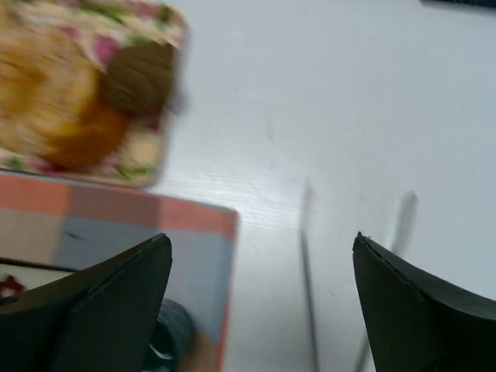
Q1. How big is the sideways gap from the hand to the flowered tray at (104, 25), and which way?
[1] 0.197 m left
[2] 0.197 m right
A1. [1] 0.197 m left

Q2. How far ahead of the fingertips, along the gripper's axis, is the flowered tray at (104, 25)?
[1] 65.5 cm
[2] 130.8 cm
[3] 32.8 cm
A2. [3] 32.8 cm

